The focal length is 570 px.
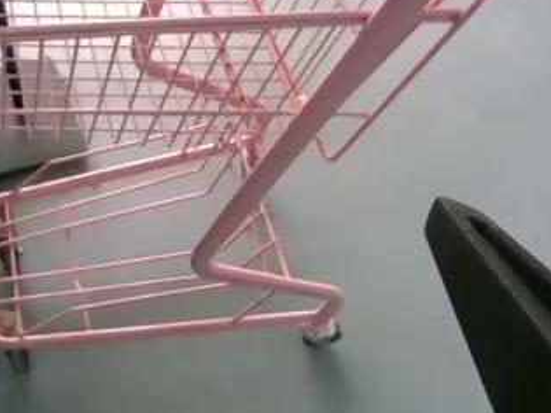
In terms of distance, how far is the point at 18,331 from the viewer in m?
0.831

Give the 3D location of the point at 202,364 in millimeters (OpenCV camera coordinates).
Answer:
(-137, 294, 1049)

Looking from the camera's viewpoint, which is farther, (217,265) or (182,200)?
(182,200)

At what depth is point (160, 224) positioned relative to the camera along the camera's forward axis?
1156mm

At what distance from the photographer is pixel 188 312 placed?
3.511 ft

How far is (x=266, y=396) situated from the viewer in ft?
3.475

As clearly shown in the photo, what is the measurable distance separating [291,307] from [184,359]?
0.233 m

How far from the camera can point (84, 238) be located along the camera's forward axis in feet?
3.586

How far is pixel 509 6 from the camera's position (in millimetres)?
1862

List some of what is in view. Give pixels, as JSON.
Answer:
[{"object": "cart", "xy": [181, 147]}]

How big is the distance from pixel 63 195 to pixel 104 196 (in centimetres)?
8.2

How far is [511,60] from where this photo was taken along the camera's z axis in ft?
5.680

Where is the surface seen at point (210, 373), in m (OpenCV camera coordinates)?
(-0.120, 0.308, 1.045)

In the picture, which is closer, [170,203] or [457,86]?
[170,203]

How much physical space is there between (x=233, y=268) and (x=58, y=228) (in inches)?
19.59

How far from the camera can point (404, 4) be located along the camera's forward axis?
0.408 m

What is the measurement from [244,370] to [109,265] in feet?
1.055
